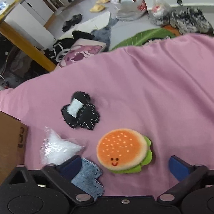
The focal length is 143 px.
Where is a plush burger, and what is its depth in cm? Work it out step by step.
Location: (123, 151)
Edges: (96, 151), (151, 150)
Apparent span = √((151 - 96)² + (151 - 150)²) = 55 px
True span ≈ 5.8 cm
Distance = focal length · true span / apparent span = 143 · 5.8 / 55 = 15.1 cm
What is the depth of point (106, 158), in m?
0.140
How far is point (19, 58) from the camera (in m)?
1.049
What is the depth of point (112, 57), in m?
0.219
